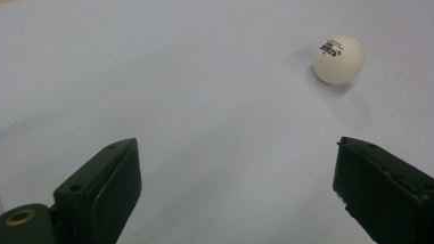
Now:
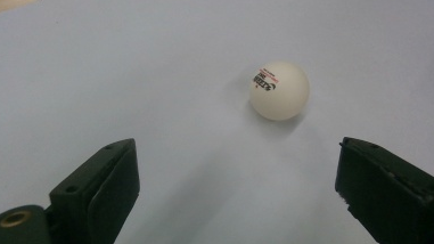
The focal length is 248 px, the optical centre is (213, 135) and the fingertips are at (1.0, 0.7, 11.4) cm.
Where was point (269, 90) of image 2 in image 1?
[335, 55]
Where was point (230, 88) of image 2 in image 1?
[294, 56]
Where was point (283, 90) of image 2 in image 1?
[344, 58]
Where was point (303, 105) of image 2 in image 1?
[357, 73]
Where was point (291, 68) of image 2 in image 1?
[353, 42]
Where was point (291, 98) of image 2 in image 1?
[349, 66]
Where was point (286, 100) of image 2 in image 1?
[345, 67]
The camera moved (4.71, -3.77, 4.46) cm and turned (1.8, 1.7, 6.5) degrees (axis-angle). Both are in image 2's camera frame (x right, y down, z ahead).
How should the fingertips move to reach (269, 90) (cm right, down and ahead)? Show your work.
In image 1: (335, 55)
Lens distortion: small
Corrected for the turn = (335, 55) rotated by (-1.8, -1.7, -6.5) degrees = (316, 52)
Disparity in x = 316 - 269 = 47 px
Pixels from centre = 316 - 213 = 103 px
Depth = (focal length · move right - pixels from centre · move ahead) / disparity = (248 · 4.71 - 103 · 4.46) / 47 = (1168.08 - 459.38) / 47 = 708.7 / 47 = 15.1 cm
Right of the camera = (x - centre x) · depth / focal length = (269 - 213) · 15.1 / 248 = 3.4 cm
Down from the camera = (y - centre y) · depth / focal length = (90 - 135) · 15.1 / 248 = -2.7 cm
From the fingertips = (right, down, depth) - fingertips = (3.4, -2.7, 15.1) - (1.0, 0.7, 11.4) = (2.4, -3.4, 3.7) cm
Would closing now pinch that exact spot? no
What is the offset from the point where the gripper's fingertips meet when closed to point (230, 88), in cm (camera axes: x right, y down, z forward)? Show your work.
In image 1: (294, 56)
Lens distortion: small
Corrected for the turn = (294, 56) rotated by (-1.8, -1.7, -6.5) degrees = (276, 57)
Disparity in x = 276 - 230 = 46 px
Pixels from centre = 276 - 213 = 63 px
Depth = (focal length · move right - pixels from centre · move ahead) / disparity = (248 · 4.71 - 63 · 4.46) / 46 = (1168.08 - 280.98) / 46 = 887.1 / 46 = 19.3 cm
Right of the camera = (x - centre x) · depth / focal length = (230 - 213) · 19.3 / 248 = 1.3 cm
Down from the camera = (y - centre y) · depth / focal length = (88 - 135) · 19.3 / 248 = -3.7 cm
From the fingertips = (right, down, depth) - fingertips = (1.3, -3.7, 19.3) - (1.0, 0.7, 11.4) = (0.3, -4.4, 7.9) cm
Would closing now pinch that exact spot? no
